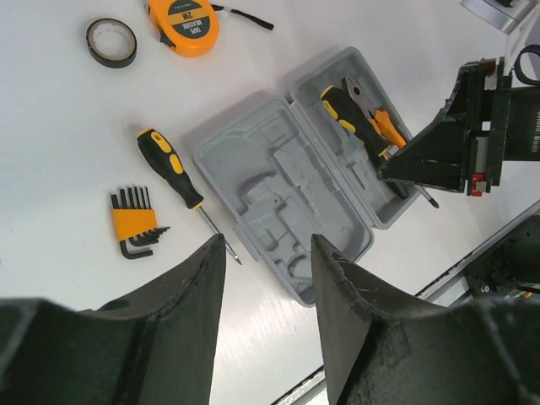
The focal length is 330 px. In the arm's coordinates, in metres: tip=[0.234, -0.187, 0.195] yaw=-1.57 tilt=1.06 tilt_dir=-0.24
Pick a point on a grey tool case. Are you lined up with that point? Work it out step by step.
Grey tool case: pixel (293, 176)
Going straight down, the gripper lands at: (195, 245)
Offset right in the image: about 0.098 m
Offset up in the image: about 0.072 m
Image right, in the arm's axes = (cos(yaw), sin(yaw)) = (cos(-1.57), sin(-1.57)) = (0.001, -1.000)
Image up, in the arm's axes = (-sin(yaw), cos(yaw)) = (1.000, 0.001)
Move = offset right * image right + offset up * image up = 0.098 * (0.001, -1.000) + 0.072 * (1.000, 0.001) = (0.072, -0.098) m
Goal = tip + move = (0.234, -0.187) + (0.072, -0.098) = (0.306, -0.285) m
Distance to move = sqrt(0.072^2 + (-0.098)^2) = 0.122 m
Lined up (within 0.02 m)? 0.122 >= 0.02, so no
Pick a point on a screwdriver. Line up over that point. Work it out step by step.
Screwdriver: pixel (160, 155)
Going straight down, the gripper lands at: (195, 245)
Offset right in the image: about -0.037 m
Offset up in the image: about 0.079 m
Image right, in the arm's axes = (cos(yaw), sin(yaw)) = (cos(-1.57), sin(-1.57)) = (0.001, -1.000)
Image up, in the arm's axes = (-sin(yaw), cos(yaw)) = (1.000, 0.001)
Move = offset right * image right + offset up * image up = -0.037 * (0.001, -1.000) + 0.079 * (1.000, 0.001) = (0.079, 0.037) m
Goal = tip + move = (0.234, -0.187) + (0.079, 0.037) = (0.313, -0.150) m
Distance to move = sqrt(0.079^2 + 0.037^2) = 0.087 m
Already lined up (within 0.02 m)? 0.087 >= 0.02, so no
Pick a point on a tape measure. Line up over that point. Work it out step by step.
Tape measure: pixel (186, 23)
Going straight down, the gripper lands at: (195, 245)
Offset right in the image: about -0.019 m
Offset up in the image: about 0.214 m
Image right, in the arm's axes = (cos(yaw), sin(yaw)) = (cos(-1.57), sin(-1.57)) = (0.001, -1.000)
Image up, in the arm's axes = (-sin(yaw), cos(yaw)) = (1.000, 0.001)
Move = offset right * image right + offset up * image up = -0.019 * (0.001, -1.000) + 0.214 * (1.000, 0.001) = (0.214, 0.019) m
Goal = tip + move = (0.234, -0.187) + (0.214, 0.019) = (0.448, -0.168) m
Distance to move = sqrt(0.214^2 + 0.019^2) = 0.215 m
Already lined up (within 0.02 m)? 0.215 >= 0.02, so no
